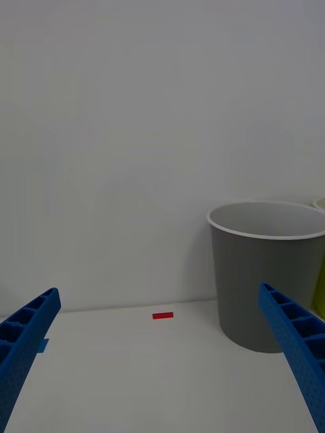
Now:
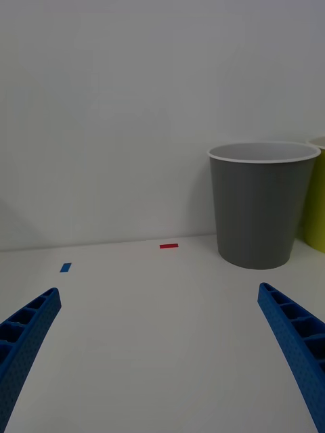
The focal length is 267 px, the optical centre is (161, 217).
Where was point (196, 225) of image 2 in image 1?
[193, 290]
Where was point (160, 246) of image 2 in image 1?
[152, 316]
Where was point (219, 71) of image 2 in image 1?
[218, 130]
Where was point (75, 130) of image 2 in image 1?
[61, 188]
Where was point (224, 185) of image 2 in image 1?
[227, 257]
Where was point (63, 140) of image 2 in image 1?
[47, 198]
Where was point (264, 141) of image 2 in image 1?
[267, 202]
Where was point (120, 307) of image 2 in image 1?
[102, 410]
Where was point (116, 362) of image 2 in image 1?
out of view
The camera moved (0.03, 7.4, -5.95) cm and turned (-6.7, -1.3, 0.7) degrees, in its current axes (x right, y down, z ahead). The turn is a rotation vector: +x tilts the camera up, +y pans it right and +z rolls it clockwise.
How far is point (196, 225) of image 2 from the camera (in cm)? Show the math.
Same point in image 1: (193, 290)
Lens distortion: small
Corrected for the turn = (193, 290) rotated by (6.7, 1.3, -0.7) degrees = (199, 257)
Disparity in y = 257 - 225 = 32 px
Pixels from centre = 257 - 217 = 40 px
Depth = (focal length * move down - pixels from centre * move ahead) / disparity = (267 * 7.4 - 40 * (-5.95)) / 32 = (1975.8 - (-238)) / 32 = 2213.8 / 32 = 69.2 cm
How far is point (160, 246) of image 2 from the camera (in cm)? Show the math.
Same point in image 1: (152, 316)
Lens distortion: small
Corrected for the turn = (152, 316) rotated by (6.7, 1.3, -0.7) degrees = (159, 282)
Disparity in y = 282 - 246 = 36 px
Pixels from centre = 282 - 217 = 65 px
Depth = (focal length * move down - pixels from centre * move ahead) / disparity = (267 * 7.4 - 65 * (-5.95)) / 36 = (1975.8 - (-386.75)) / 36 = 2362.55 / 36 = 65.6 cm
